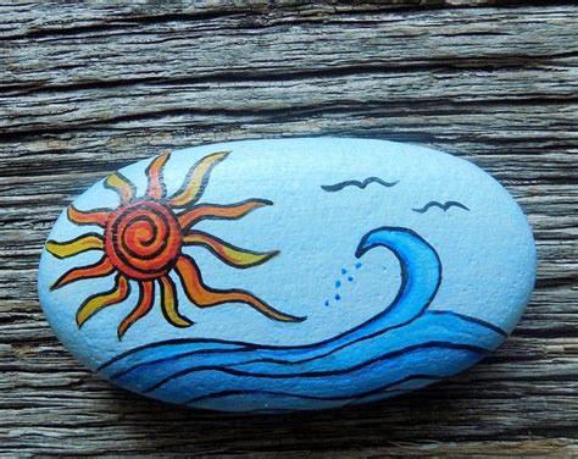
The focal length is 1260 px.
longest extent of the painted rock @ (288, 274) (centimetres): 10.0
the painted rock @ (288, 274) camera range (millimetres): 254
